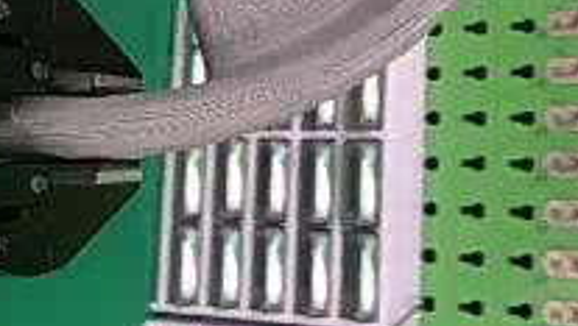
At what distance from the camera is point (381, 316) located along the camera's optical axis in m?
0.486

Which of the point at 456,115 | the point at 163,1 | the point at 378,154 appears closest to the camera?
the point at 378,154

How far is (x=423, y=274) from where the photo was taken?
62.1cm

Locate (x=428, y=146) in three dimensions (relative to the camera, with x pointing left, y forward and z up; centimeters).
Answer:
(-14.8, 62.7, 1.8)

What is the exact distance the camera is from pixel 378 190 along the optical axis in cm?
49.1

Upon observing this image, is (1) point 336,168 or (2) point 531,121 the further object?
(2) point 531,121

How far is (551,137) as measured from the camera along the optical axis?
0.577 metres

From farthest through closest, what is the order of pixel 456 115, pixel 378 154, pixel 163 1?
pixel 456 115, pixel 163 1, pixel 378 154

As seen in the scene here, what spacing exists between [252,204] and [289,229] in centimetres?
4.0

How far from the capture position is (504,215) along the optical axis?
591 millimetres

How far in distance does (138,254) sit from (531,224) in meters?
0.371

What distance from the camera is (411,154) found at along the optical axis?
1.878 feet

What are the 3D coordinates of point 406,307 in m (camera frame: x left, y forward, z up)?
(-0.110, 0.561, -0.135)

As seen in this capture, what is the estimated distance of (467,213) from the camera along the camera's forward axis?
61.9cm

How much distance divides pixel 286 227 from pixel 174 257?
111 millimetres

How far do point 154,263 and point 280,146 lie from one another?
0.158 metres

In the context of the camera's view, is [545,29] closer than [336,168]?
No

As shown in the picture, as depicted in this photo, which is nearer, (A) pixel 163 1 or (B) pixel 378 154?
(B) pixel 378 154

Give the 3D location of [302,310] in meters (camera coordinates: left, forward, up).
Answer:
(-0.014, 0.516, -0.123)

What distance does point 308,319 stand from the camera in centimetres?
51.1

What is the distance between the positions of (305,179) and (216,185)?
0.272 ft

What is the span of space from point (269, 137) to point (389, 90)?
0.114 metres

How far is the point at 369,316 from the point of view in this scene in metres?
0.490
